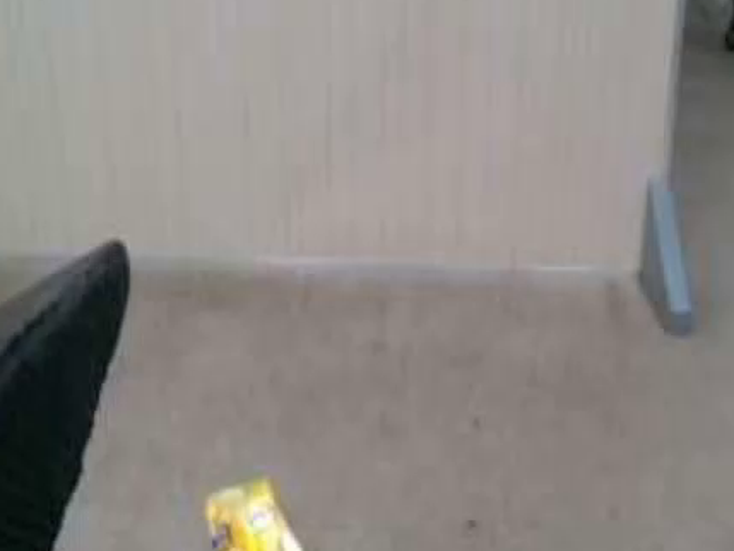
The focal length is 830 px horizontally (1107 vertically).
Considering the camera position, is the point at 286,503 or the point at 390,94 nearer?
the point at 286,503

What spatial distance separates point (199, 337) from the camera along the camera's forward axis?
1046mm

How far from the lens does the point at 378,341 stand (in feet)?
3.372

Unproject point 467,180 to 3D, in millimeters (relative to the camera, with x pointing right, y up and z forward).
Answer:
(139, 98, 1153)

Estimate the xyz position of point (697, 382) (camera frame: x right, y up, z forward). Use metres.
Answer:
(0.381, -0.093, 0.948)

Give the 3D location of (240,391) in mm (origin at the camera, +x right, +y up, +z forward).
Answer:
(-141, -97, 951)

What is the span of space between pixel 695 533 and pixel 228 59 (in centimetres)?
72.4

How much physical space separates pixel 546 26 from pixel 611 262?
0.914 feet

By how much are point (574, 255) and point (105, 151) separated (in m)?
0.665

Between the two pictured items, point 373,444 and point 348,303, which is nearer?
point 373,444

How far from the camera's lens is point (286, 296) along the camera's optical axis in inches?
44.65

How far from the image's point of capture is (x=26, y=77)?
1.151 m

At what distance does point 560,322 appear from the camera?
41.74 inches

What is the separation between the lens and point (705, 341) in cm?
102.0

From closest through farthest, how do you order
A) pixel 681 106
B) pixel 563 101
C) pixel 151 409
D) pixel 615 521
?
pixel 615 521
pixel 151 409
pixel 563 101
pixel 681 106

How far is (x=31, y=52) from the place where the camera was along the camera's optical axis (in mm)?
1139

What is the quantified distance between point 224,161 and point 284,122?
9.7cm

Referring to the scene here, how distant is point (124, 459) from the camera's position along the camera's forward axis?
0.855m

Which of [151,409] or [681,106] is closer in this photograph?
[151,409]

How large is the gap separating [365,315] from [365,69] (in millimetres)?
244

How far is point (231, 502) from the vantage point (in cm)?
71.5

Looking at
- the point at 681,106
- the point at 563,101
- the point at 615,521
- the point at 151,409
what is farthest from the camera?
the point at 681,106

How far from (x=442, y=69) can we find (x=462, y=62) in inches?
1.09
